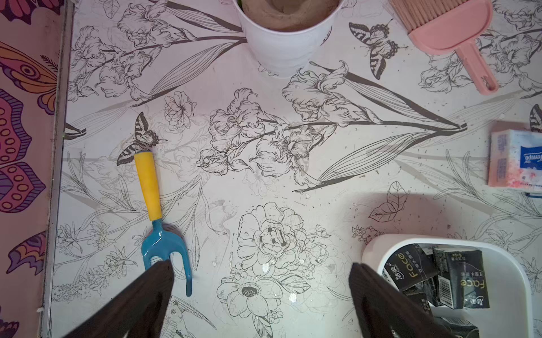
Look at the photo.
(1) How far to the side of the end effector does the pink brush at pixel (445,25) lie?
Solution: right by 278 millimetres
(2) The yellow handle at pixel (144,157) — left of the gripper or not? (yes/no)
Solution: yes
(3) In which lateral direction, left or right, does the black Face packet at pixel (460,263) sit relative to the gripper?
Solution: right
(4) Does pointing the jaws straight at the pink brush at pixel (445,25) require an upward or a downward shift in the gripper camera image?
Solution: up
